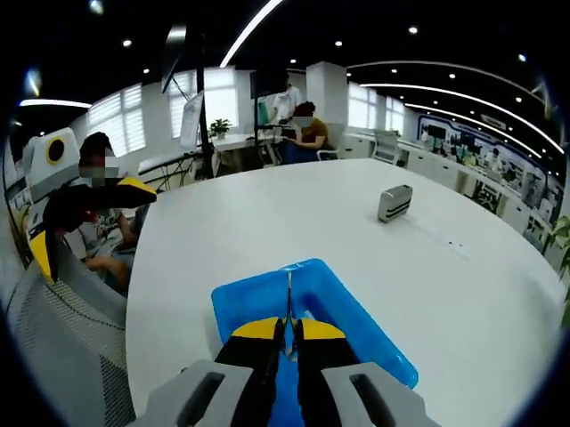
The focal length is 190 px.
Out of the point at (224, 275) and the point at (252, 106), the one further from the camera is the point at (252, 106).
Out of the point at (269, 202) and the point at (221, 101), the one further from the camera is the point at (221, 101).
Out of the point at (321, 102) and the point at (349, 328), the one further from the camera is the point at (321, 102).
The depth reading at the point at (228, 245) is 312 mm.
